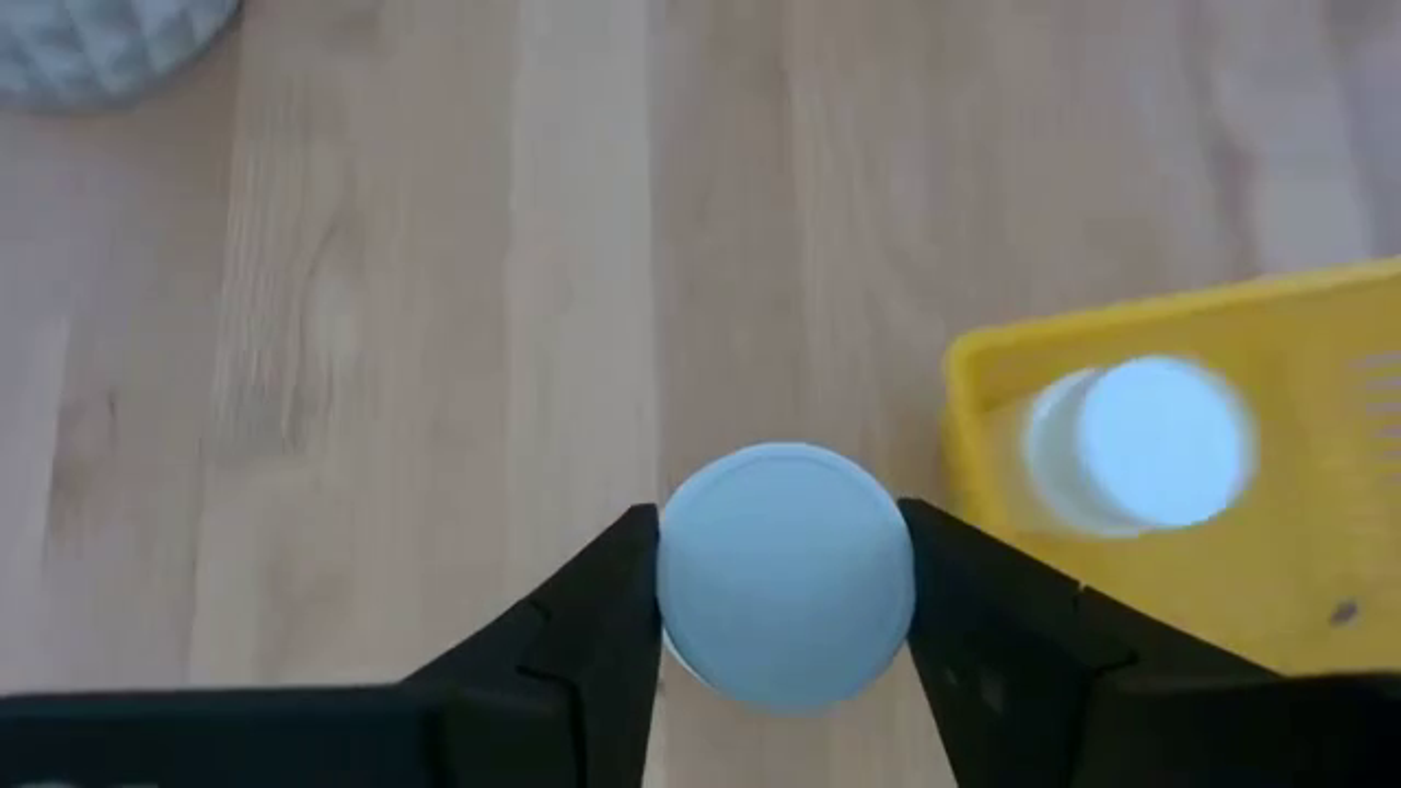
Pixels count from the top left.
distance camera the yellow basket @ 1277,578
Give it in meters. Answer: 0.204 meters
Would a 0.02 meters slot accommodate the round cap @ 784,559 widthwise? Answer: no
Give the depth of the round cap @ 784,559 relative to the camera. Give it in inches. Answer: 3.5 inches
